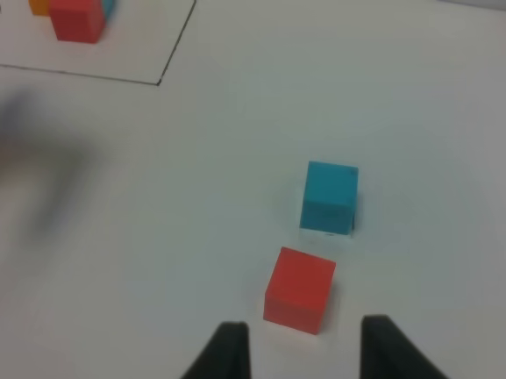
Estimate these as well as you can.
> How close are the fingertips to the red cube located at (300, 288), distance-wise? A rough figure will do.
244 mm
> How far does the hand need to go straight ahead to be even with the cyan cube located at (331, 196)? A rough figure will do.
283 mm
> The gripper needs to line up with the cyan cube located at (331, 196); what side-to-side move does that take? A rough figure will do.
Right: 44 mm
